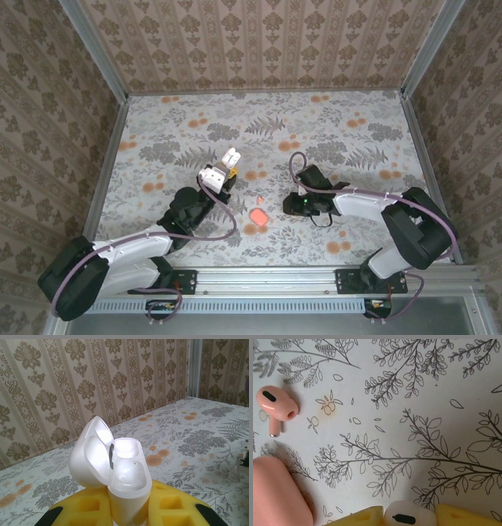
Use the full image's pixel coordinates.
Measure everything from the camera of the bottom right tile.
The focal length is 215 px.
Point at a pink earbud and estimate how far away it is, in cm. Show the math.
Pixel: (277, 404)
Edge pixels: (266, 413), (295, 402)
Apparent size = sqrt((295 - 266)^2 + (413 - 402)^2) = 31 px
Physical size ≈ 1.7 cm
Depth = focal length * physical size / apparent size = 215 * 1.7 / 31 = 11.8 cm
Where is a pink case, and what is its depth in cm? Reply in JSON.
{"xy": [270, 504], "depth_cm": 12.2}
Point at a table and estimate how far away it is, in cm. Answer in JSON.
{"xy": [489, 373], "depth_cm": 7.4}
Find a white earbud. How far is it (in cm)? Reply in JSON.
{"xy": [408, 518], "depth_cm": 8.1}
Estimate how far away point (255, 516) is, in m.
0.130
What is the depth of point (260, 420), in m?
0.146
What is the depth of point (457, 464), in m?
0.085
